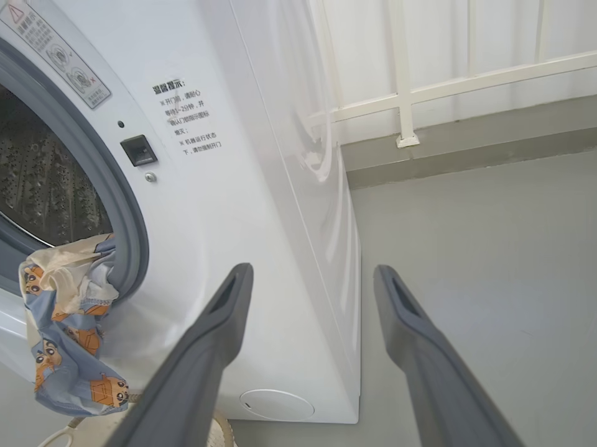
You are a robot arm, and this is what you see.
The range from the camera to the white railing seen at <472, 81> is 759 millimetres.
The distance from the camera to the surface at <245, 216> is 216 millimetres.
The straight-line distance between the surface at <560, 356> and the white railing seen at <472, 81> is 658 millimetres.
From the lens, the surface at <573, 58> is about 704 millimetres away.
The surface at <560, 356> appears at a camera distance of 397 millimetres.
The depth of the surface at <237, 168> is 194 millimetres.
